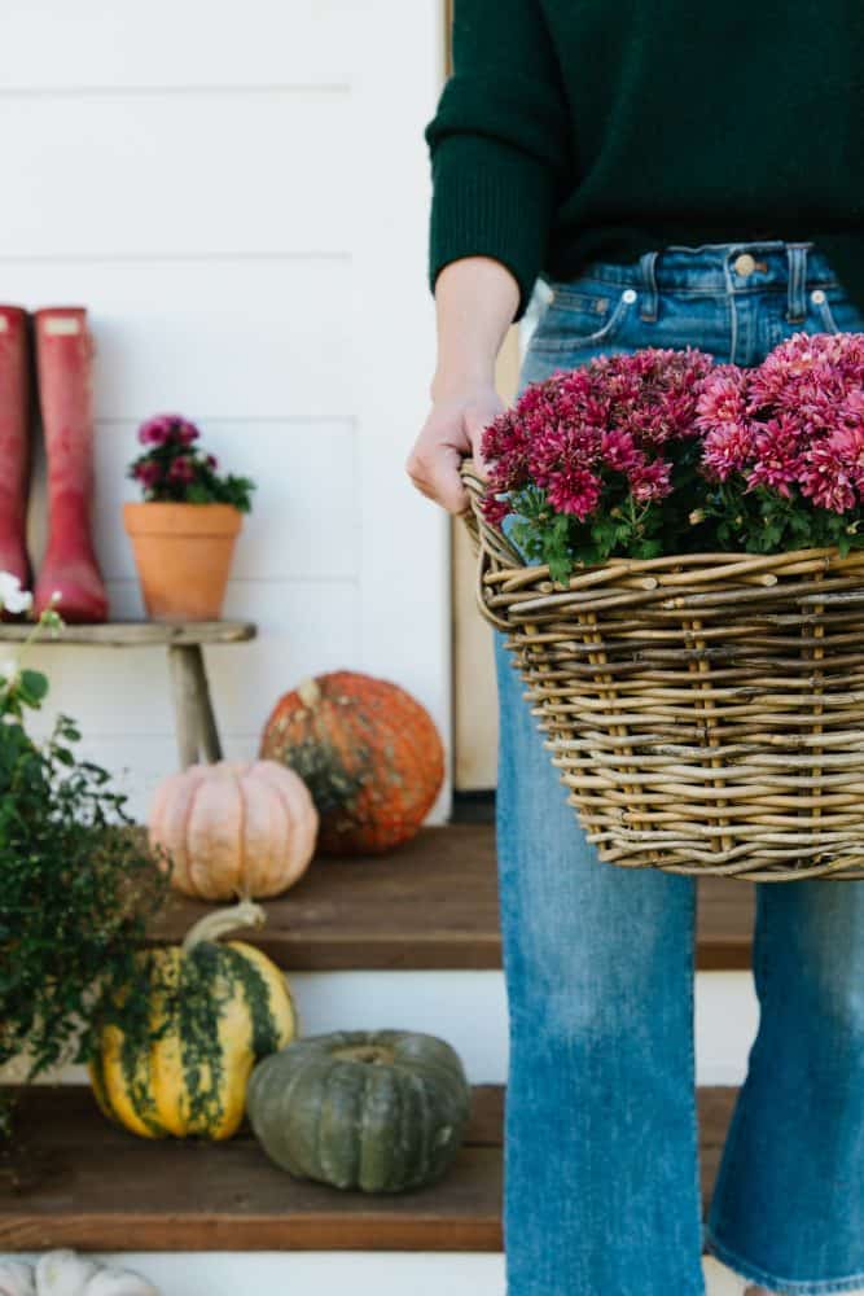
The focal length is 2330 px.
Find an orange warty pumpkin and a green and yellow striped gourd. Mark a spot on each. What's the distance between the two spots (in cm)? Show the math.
Orange warty pumpkin: at (359, 758), depth ≈ 281.1 cm
Green and yellow striped gourd: at (194, 1033), depth ≈ 235.5 cm
Gap across the image ≈ 29.8 cm
Depth gap = 281.1 − 235.5 = 45.6 cm
Total distance = √(gap across the image² + depth gap²) = √(29.8² + 45.6²) = 54.5 cm
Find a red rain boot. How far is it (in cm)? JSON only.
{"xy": [68, 467], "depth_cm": 286.3}
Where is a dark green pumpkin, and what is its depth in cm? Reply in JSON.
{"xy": [363, 1108], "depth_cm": 223.9}
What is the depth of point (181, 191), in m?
2.929
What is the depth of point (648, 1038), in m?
1.799
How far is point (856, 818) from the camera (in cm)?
161.7
